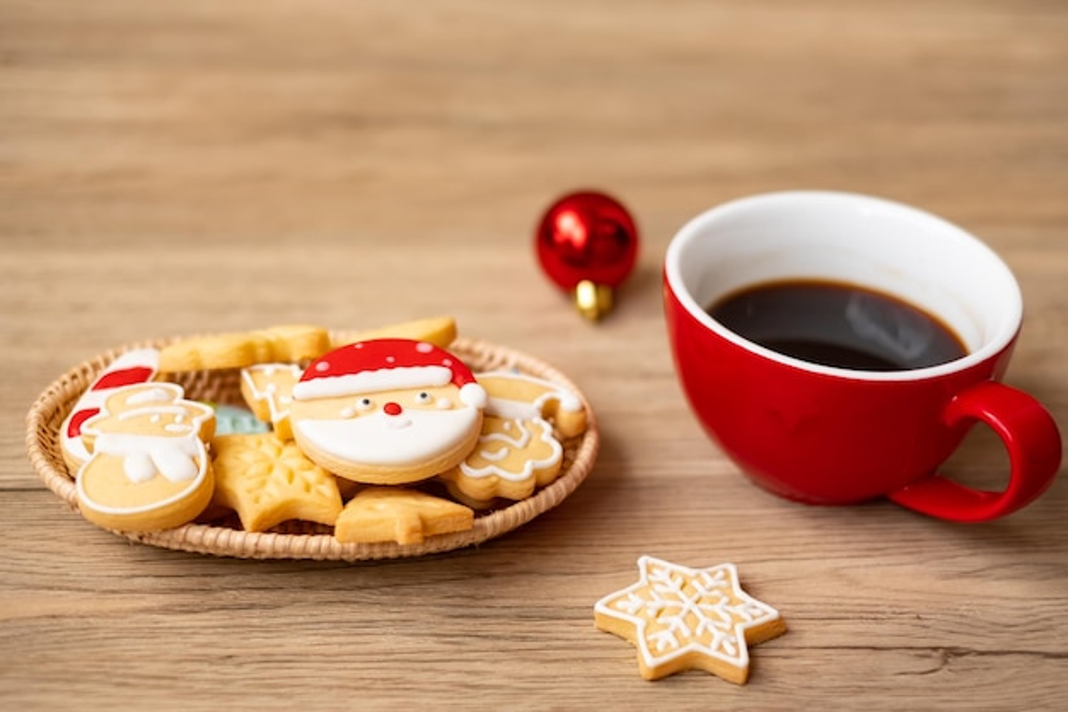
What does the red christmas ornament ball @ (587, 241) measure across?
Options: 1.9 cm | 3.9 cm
3.9 cm
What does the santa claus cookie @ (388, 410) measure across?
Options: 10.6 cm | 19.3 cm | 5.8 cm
5.8 cm
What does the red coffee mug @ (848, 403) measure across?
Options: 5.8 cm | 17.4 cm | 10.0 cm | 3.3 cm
10.0 cm
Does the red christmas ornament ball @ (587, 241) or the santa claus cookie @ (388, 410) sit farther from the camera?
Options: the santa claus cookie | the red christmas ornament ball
the red christmas ornament ball
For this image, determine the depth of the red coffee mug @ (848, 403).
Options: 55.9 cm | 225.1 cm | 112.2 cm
55.9 cm
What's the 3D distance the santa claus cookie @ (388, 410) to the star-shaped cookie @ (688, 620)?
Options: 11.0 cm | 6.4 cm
11.0 cm
